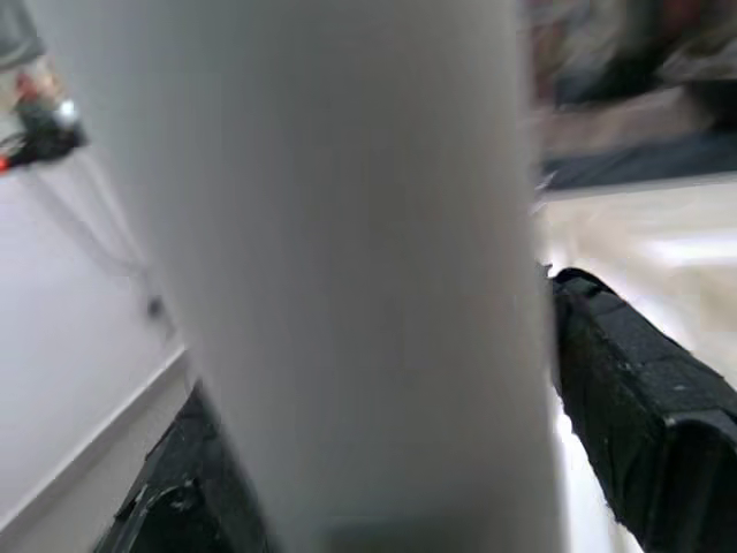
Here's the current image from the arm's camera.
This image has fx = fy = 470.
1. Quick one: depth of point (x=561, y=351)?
Approximately 7.8 centimeters
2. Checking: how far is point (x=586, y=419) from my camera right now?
Approximately 7.0 centimeters
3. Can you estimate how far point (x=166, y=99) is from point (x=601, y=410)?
Approximately 6.6 centimeters
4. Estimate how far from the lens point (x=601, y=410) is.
Approximately 6.5 centimeters
